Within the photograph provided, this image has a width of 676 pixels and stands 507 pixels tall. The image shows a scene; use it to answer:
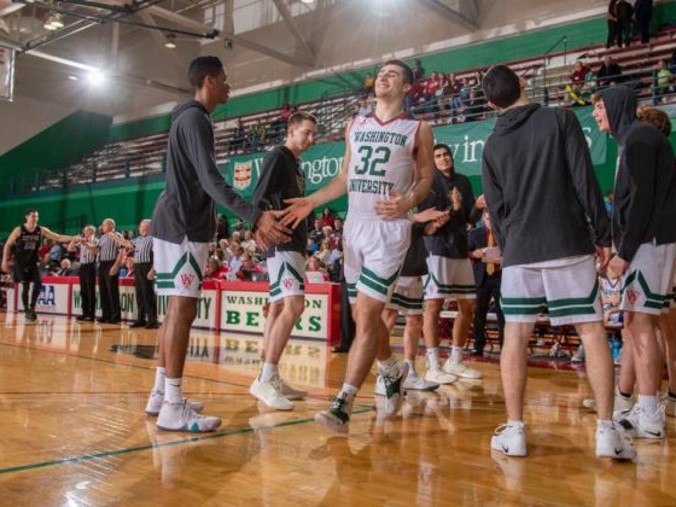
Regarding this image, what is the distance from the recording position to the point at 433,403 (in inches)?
177

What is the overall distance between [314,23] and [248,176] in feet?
24.8

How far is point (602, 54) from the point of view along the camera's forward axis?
15575mm

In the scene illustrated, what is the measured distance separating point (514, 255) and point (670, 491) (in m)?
1.18

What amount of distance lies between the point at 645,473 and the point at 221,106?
24.5 m

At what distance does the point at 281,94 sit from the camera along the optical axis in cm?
2389

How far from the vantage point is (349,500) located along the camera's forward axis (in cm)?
232

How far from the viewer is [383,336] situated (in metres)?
4.24

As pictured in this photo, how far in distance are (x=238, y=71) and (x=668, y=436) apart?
944 inches

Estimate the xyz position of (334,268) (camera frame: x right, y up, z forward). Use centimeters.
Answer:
(-6, -28, 1228)

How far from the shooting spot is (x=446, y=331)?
33.7ft

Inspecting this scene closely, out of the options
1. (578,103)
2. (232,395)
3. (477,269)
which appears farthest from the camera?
(578,103)

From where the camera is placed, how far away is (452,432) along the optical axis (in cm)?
354

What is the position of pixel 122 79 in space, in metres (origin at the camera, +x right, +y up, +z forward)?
(-8.41, 6.81, 25.74)

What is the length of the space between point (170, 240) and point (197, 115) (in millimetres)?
702

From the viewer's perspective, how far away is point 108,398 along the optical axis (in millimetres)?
4229

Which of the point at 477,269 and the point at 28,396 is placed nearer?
the point at 28,396

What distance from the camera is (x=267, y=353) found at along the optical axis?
446cm

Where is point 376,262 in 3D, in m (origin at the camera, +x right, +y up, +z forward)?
(0.21, -0.05, 3.57)

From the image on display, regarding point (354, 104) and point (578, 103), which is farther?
point (354, 104)

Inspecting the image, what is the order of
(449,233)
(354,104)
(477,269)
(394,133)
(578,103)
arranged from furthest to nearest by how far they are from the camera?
(354,104)
(578,103)
(477,269)
(449,233)
(394,133)

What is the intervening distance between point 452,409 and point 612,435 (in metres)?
1.45

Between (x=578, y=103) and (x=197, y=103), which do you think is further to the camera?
(x=578, y=103)
